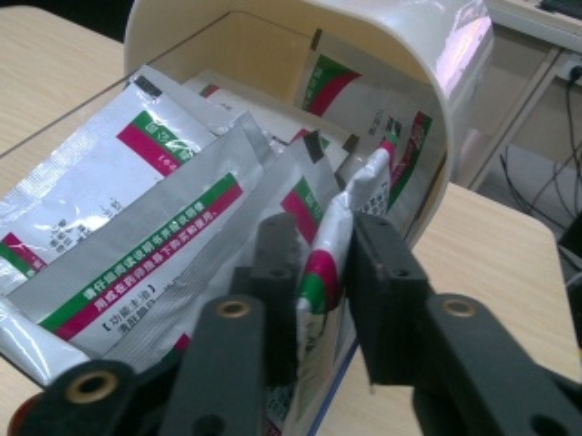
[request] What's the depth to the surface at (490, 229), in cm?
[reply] I'd say 42.4 centimeters.
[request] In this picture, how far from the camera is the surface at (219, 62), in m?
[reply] It's about 0.189 meters away.
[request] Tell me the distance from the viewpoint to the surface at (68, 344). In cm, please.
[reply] Approximately 8.3 centimeters.
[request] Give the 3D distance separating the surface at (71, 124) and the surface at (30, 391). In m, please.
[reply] 0.160 meters
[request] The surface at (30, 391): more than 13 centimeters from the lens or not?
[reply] yes
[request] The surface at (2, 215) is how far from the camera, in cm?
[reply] I'd say 11.8 centimeters.
